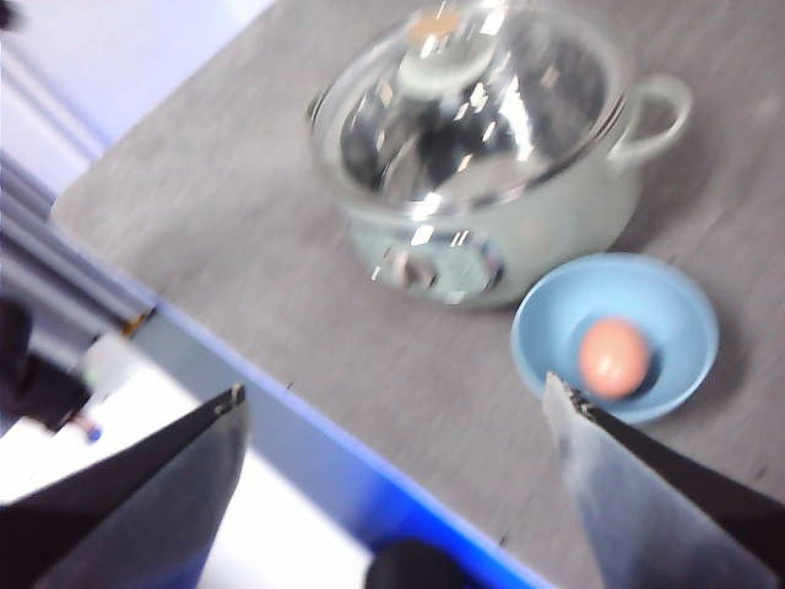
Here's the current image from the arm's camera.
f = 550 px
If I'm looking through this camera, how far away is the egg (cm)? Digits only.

36.2

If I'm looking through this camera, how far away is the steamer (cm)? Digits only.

50.1

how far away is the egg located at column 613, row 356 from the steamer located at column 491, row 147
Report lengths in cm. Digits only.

22.9

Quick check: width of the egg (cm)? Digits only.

4.5

